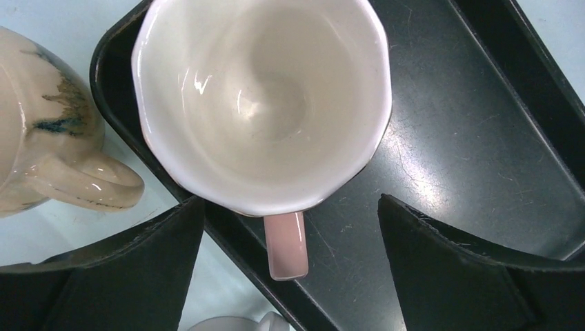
<question>If the image were rotated 180 degrees, which side would the tray at pixel (478, 160) be on, right or left?
A. right
B. left</question>
<answer>B</answer>
<question>Of the two sideways gaps around the tray at pixel (478, 160), is the gap to the left border the larger one?
A. no
B. yes</question>
<answer>B</answer>
